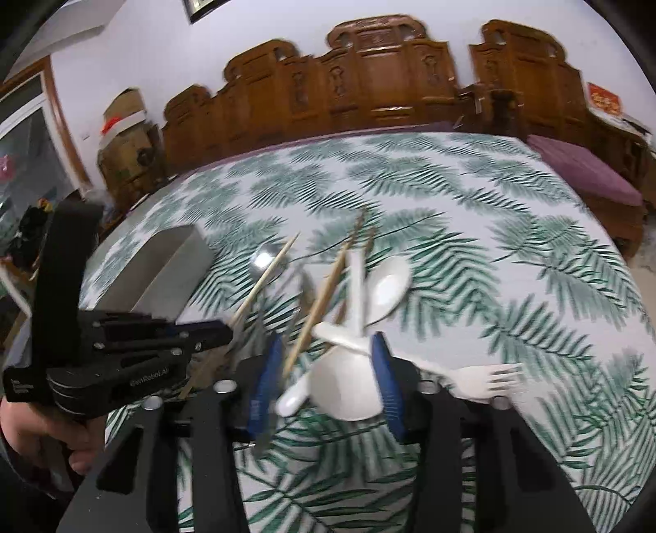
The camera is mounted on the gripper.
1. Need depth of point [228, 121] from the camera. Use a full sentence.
Point [228, 121] appears at a camera distance of 133 cm.
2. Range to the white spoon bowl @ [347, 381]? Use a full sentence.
The white spoon bowl @ [347, 381] sits 15 cm from the camera.
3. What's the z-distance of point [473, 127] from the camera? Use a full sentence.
The camera's distance to point [473, 127] comes out to 63 cm.
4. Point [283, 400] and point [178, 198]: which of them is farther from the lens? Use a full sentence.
Of point [283, 400] and point [178, 198], the more remote from the camera is point [178, 198].
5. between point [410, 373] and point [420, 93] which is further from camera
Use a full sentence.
Of the pair point [410, 373] and point [420, 93], the one farther out is point [420, 93].
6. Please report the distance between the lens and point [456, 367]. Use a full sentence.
From where the picture was taken, point [456, 367] is about 15 cm away.
